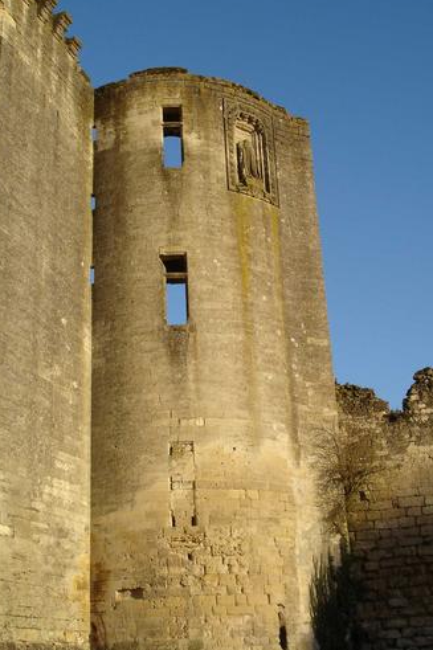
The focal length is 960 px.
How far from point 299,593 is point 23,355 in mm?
6039

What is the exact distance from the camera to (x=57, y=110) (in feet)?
58.1

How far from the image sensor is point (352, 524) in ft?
58.0

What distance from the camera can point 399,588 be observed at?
671 inches

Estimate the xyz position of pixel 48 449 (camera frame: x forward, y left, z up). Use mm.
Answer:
(15299, 2659, -1968)

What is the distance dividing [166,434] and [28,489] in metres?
2.77

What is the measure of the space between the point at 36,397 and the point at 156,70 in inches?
301

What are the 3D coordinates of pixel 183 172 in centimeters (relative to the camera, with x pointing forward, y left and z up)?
(1837, 63, 291)

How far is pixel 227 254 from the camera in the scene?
1792 cm

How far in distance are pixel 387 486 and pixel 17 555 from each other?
7.17 meters

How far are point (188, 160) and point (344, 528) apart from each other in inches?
295

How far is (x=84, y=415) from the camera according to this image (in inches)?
656

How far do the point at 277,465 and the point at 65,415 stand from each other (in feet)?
12.3

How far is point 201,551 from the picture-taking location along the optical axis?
51.4ft

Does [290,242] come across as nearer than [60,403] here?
No

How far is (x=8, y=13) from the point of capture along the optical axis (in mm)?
16395

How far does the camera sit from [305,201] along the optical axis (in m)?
19.9

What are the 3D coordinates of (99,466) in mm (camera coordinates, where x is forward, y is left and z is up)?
(16465, 1984, -2413)

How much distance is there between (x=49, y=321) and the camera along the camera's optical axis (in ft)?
52.6

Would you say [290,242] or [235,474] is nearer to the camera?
[235,474]
